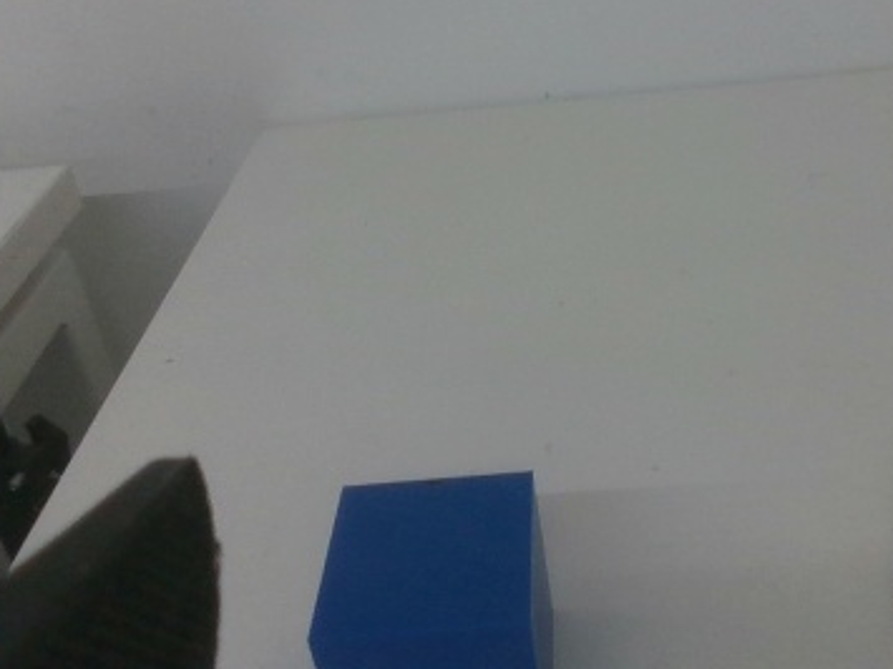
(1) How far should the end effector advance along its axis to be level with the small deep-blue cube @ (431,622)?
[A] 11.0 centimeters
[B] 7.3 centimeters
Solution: [A] 11.0 centimeters
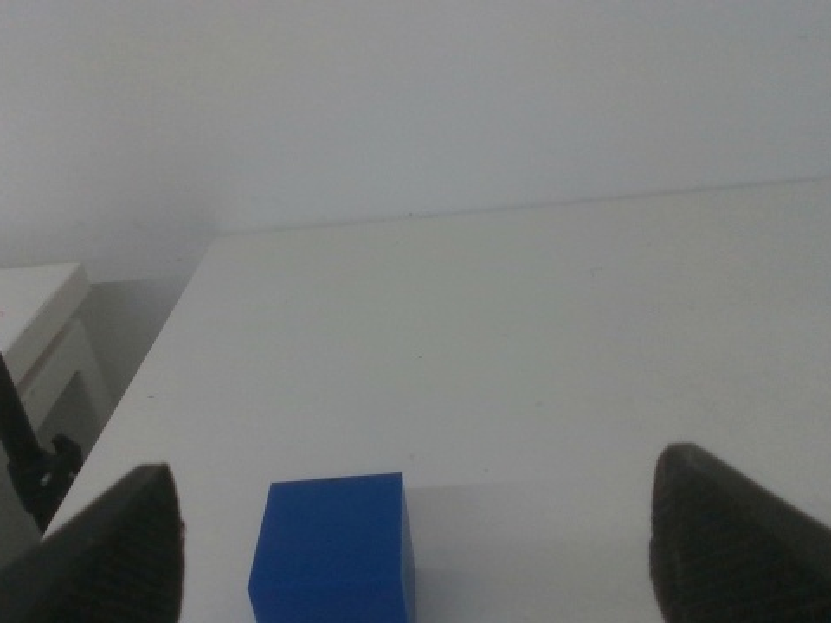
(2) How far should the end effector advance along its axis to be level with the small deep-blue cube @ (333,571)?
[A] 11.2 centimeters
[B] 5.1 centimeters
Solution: [A] 11.2 centimeters
